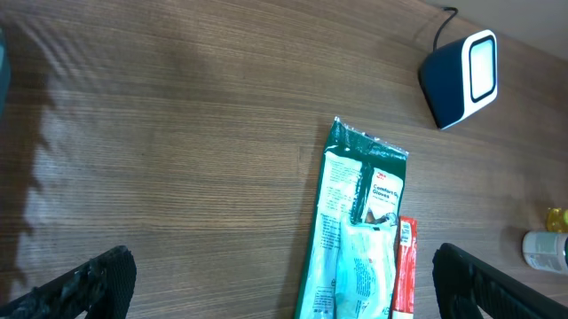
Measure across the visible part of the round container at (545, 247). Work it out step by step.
True size ≈ 6.3 cm
Edges: (545, 232), (545, 270)
Size in the image = 270 - 232 = 38 px
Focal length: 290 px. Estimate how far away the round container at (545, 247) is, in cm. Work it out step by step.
Depth = focal length · true size / size in the image = 290 · 6.3 / 38 = 48.1 cm
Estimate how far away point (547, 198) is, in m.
0.564
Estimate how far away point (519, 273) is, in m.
0.492
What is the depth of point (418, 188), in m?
0.424
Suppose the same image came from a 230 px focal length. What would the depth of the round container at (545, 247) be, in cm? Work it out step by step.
Depth = focal length · true size / size in the image = 230 · 6.3 / 38 = 38.1 cm
